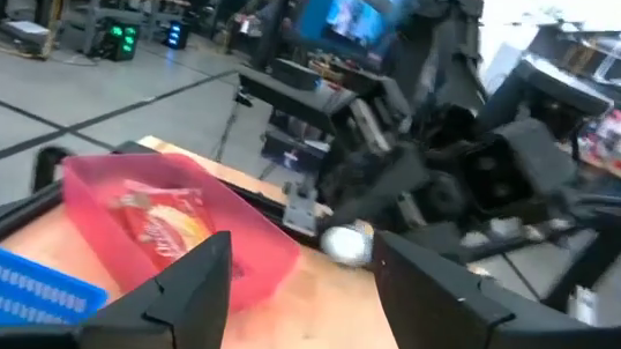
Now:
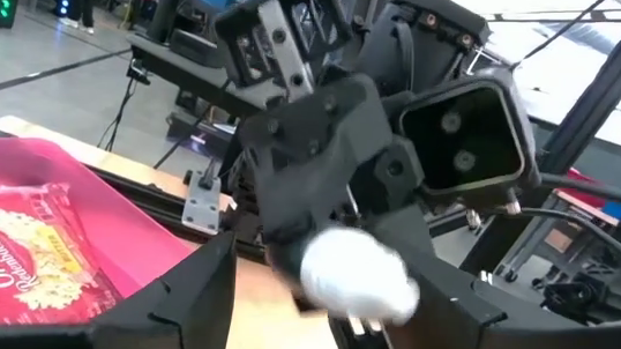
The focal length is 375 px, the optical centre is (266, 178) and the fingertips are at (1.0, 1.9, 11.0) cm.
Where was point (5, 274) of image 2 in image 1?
[167, 247]
